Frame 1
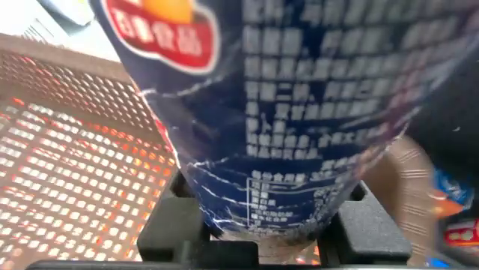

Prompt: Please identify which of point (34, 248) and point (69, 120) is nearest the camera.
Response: point (34, 248)

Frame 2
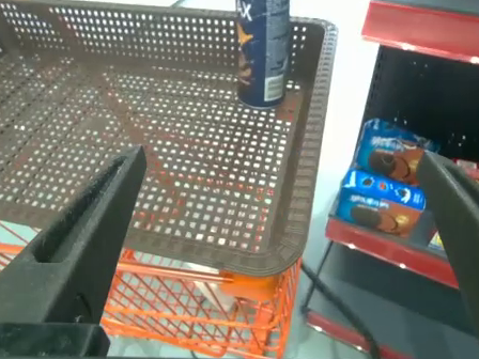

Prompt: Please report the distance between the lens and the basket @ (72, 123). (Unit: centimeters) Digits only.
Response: 45.8

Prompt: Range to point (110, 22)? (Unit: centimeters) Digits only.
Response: 50.8

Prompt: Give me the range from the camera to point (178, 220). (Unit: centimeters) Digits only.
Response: 35.1

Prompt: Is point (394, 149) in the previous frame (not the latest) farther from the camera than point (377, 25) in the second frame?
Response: No.

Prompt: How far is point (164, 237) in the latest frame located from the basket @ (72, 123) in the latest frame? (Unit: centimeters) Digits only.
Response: 26.7

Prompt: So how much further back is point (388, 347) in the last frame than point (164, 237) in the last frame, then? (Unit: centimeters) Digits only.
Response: 65.9

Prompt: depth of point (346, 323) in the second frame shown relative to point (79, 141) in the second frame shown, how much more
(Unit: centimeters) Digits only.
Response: 54.8

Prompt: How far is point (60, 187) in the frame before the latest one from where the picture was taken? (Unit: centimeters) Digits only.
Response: 24.7

